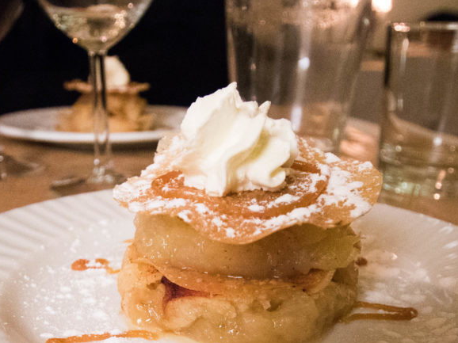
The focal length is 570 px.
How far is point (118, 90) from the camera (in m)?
0.432
